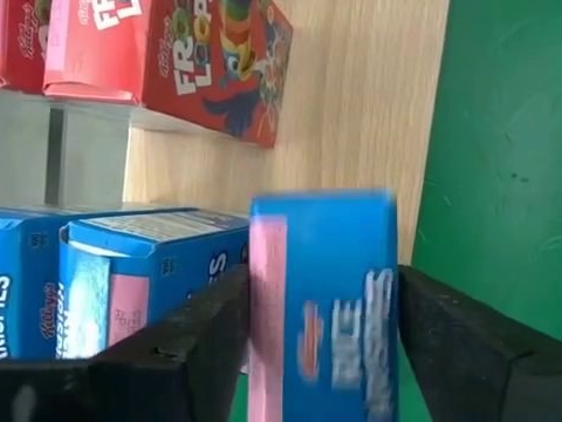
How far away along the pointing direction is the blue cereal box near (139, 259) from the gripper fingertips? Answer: 0.6 centimeters more.
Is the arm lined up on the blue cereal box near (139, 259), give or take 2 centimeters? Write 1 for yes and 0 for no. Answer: 0
